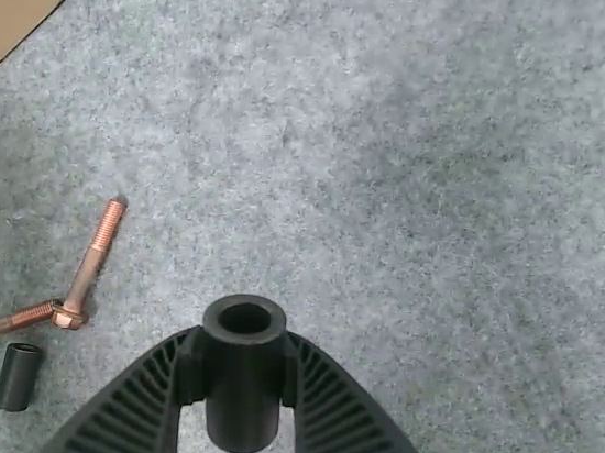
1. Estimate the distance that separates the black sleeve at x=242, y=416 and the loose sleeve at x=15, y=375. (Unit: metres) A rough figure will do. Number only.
0.20
